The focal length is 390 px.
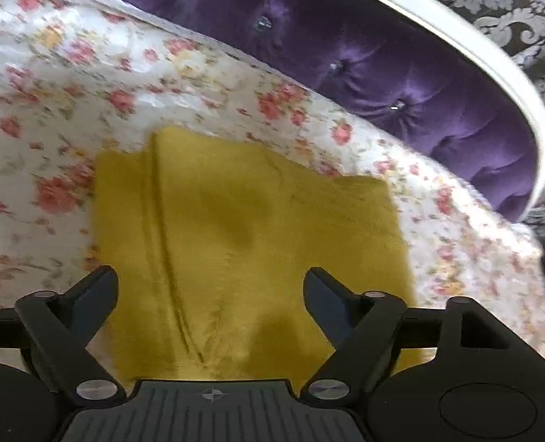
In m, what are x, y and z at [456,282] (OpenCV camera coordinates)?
(0.196, 0.068, 0.381)

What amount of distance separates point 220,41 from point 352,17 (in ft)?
0.487

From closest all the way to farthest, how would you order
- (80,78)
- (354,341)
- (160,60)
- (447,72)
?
(354,341)
(80,78)
(160,60)
(447,72)

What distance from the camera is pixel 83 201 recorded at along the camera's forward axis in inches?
8.23

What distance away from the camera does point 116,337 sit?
0.563 feet

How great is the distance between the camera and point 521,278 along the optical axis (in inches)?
21.19

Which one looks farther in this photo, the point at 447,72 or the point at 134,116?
the point at 447,72

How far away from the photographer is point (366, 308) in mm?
110

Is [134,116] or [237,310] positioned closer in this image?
[237,310]

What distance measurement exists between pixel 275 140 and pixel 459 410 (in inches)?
11.80

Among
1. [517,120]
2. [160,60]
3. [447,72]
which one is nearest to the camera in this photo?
[160,60]

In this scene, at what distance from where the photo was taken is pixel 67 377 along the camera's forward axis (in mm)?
62

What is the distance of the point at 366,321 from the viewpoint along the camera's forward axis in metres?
0.092

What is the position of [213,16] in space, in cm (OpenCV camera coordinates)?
(-5.8, -21.6, 37.4)

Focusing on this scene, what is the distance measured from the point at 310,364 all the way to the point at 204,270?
0.273 ft

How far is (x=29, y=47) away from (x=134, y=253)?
0.636ft

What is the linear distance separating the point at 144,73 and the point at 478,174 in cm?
48.0

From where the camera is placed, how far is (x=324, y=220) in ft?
0.974

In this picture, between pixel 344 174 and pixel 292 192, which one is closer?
pixel 292 192

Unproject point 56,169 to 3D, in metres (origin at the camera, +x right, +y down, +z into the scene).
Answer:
(-0.128, -0.030, 0.208)

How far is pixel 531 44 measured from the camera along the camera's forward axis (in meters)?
0.416

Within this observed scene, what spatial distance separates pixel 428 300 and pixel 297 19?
1.020 ft

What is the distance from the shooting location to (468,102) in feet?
1.459
